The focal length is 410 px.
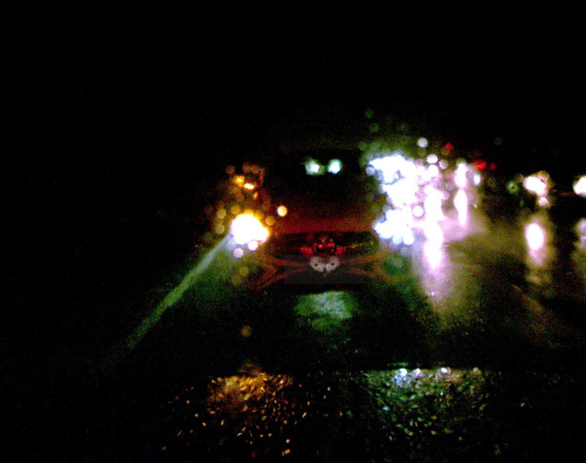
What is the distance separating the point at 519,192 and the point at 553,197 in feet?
3.38

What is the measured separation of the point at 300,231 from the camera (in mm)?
4011

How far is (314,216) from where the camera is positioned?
433 centimetres

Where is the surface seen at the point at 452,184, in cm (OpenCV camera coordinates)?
(782, -220, 1957)

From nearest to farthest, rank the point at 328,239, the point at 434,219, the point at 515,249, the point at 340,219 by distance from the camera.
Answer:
the point at 328,239 → the point at 340,219 → the point at 515,249 → the point at 434,219

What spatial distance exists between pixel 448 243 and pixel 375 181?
2615 mm

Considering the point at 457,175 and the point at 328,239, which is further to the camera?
the point at 457,175

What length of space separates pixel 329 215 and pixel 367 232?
48 centimetres

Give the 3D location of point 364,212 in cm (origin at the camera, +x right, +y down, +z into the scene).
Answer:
(77, -19, 444)

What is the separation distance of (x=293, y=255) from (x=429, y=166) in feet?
59.6

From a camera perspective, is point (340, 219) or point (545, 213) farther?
point (545, 213)

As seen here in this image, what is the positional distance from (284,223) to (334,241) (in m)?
0.59

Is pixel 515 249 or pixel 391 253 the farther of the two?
pixel 515 249

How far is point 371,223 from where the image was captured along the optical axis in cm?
414

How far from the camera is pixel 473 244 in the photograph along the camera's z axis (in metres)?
7.33

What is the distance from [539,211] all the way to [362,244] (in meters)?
9.10

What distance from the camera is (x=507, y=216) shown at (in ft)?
33.3

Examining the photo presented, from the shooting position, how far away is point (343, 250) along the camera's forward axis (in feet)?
12.5

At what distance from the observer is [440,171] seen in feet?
64.6

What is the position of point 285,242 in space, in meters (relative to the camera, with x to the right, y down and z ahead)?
(-0.06, 0.10, 3.90)

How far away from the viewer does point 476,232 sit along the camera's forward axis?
7.31m

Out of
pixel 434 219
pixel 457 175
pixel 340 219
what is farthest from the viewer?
pixel 457 175

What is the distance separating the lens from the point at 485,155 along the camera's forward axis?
62.0 m
